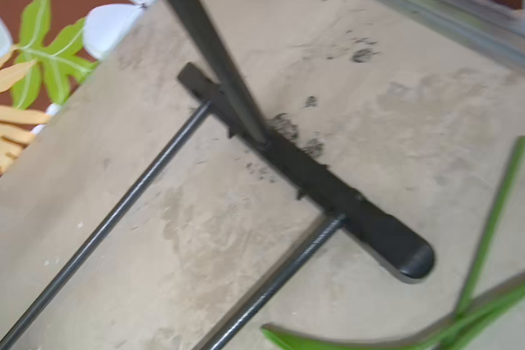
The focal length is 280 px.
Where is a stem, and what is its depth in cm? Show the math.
Position in the image: (523, 140)
Edges: (458, 317), (524, 136)
Apparent span = sqrt((524 - 458)**2 + (317 - 136)**2) = 193 px
True span ~ 12.8 cm
Distance from the camera = focal length * true span / apparent span = 280 * 12.8 / 193 = 18.6 cm
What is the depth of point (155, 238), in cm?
31.8
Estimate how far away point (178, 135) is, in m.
0.324
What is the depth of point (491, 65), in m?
0.221
